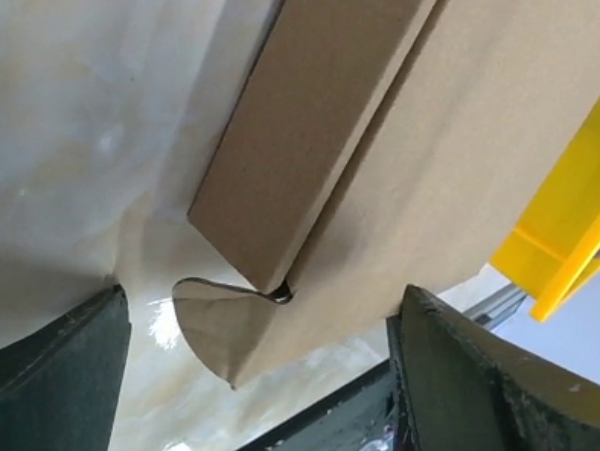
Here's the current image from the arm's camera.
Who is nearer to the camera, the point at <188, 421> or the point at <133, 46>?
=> the point at <133, 46>
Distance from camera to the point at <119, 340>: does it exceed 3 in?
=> yes
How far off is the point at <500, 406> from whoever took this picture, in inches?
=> 3.4 in
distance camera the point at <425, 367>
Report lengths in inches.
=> 4.9 in
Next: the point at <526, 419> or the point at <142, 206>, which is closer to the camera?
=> the point at <526, 419>
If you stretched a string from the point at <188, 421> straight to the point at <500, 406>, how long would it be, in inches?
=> 6.7 in
